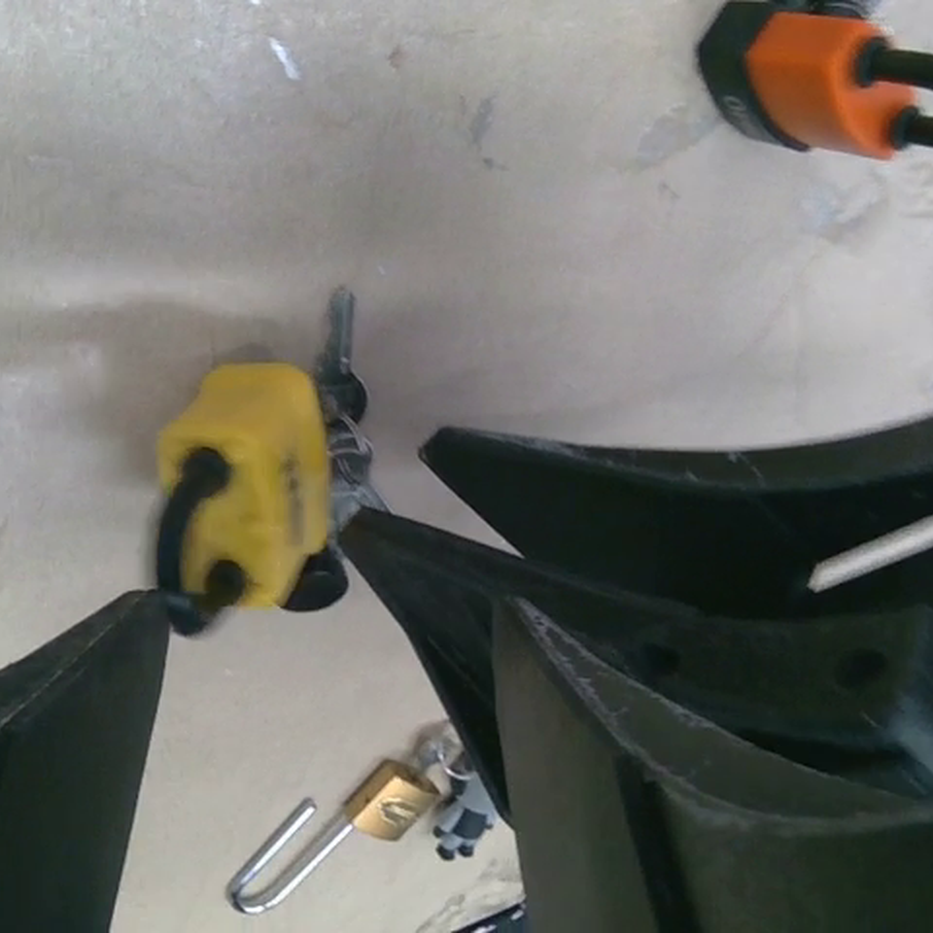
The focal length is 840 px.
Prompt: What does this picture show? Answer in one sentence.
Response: Dark gripper fingers are next to a yellow padlock with keys, with a brass-coloured padlock and an orange and black padlock also lying on a pale, worn surface.

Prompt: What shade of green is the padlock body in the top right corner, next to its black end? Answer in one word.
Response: Orange

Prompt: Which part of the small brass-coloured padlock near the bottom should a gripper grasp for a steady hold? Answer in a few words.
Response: Its solid metal body

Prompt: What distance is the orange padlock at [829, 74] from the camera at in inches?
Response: 7.7 inches.

